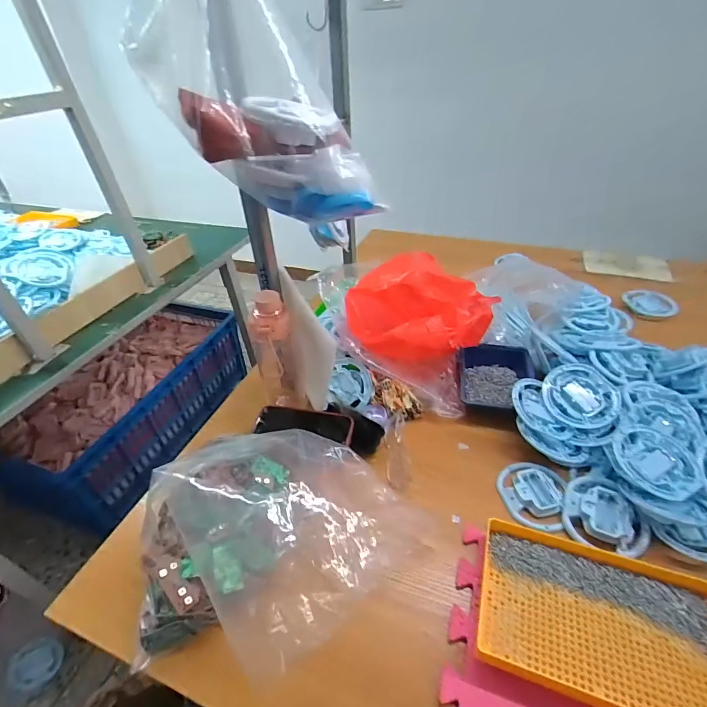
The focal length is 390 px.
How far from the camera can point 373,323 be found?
67.5 cm

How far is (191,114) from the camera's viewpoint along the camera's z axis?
379 millimetres

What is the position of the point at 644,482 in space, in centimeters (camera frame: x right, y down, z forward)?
(37.7, 16.7, 50.3)

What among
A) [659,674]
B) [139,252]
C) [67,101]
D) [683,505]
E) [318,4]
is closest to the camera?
[659,674]

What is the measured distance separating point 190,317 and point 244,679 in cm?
153.4

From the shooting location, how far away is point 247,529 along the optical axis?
19.14 inches

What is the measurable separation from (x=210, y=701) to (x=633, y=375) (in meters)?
0.75

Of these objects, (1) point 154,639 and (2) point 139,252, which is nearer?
(1) point 154,639

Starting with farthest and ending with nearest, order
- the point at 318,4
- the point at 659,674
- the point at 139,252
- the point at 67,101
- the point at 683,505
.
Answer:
the point at 139,252 > the point at 67,101 > the point at 318,4 > the point at 683,505 > the point at 659,674

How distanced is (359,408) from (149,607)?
38.6cm

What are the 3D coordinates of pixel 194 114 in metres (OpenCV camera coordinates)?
(-0.155, -0.233, 0.378)

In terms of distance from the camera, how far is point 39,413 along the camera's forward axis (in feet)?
3.96

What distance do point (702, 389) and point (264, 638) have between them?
0.75 m

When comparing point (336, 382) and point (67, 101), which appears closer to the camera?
point (336, 382)

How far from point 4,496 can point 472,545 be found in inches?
55.79

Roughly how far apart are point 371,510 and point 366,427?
14.0 cm

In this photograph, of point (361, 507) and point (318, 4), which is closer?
point (361, 507)

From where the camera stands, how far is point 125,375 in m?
1.34

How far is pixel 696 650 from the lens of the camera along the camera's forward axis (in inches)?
15.77

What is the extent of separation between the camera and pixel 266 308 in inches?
22.92

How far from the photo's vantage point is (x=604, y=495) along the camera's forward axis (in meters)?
0.53

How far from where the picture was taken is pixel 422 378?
71.3cm

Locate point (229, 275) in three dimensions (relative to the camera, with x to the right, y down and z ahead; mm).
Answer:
(-431, -269, 1343)
